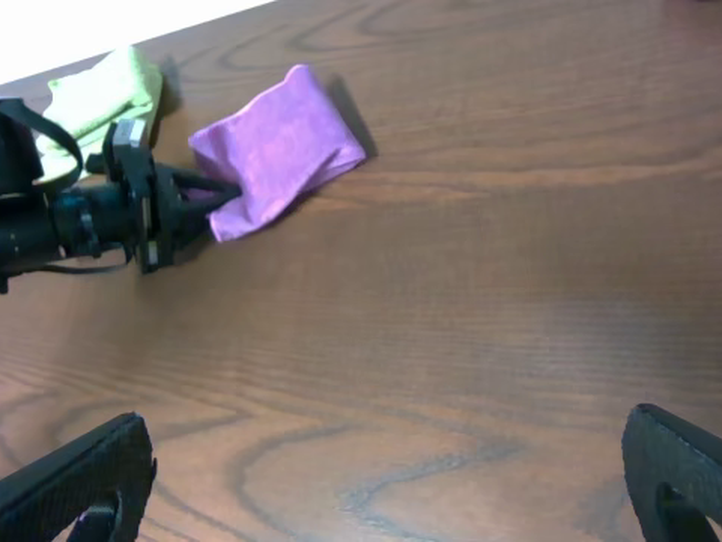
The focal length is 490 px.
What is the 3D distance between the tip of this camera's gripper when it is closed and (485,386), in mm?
228

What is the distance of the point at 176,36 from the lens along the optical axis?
70.9 cm

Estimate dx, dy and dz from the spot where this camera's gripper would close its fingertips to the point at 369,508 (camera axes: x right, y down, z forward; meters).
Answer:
(0.003, 0.112, 0.207)

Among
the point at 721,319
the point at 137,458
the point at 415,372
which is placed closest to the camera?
the point at 137,458

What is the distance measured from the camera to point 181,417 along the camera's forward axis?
1.292ft

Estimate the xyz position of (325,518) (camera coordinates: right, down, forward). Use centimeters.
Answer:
(-2.2, 15.7, 31.1)

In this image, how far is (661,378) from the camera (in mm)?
268

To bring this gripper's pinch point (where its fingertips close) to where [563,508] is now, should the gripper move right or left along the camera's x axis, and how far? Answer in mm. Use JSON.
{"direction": "right", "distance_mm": 107}

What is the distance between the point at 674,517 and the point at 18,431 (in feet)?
1.795

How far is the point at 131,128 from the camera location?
466mm

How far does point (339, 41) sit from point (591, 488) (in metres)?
0.491

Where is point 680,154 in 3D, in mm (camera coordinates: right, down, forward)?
(217, -79, 321)

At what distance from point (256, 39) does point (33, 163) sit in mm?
347

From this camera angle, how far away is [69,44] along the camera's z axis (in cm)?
82.1

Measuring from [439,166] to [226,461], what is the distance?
28.2cm

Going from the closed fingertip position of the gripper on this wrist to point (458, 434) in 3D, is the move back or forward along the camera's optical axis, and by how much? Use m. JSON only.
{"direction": "forward", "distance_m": 0.205}

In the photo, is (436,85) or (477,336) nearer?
(477,336)

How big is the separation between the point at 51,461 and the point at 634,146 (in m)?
0.375

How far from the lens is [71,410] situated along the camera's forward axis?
44.8cm

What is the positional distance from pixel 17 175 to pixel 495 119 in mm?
363

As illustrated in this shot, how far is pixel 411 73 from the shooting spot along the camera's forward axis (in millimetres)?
468

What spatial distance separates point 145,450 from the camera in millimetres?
98

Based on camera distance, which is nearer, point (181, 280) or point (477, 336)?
point (477, 336)

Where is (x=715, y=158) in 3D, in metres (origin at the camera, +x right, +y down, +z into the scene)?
(0.233, -0.074, 0.310)

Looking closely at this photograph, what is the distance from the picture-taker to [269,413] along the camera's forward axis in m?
0.362

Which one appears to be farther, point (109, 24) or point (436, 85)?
point (109, 24)

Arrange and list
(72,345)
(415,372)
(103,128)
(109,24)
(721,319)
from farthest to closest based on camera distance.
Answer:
(109,24) → (103,128) → (72,345) → (415,372) → (721,319)
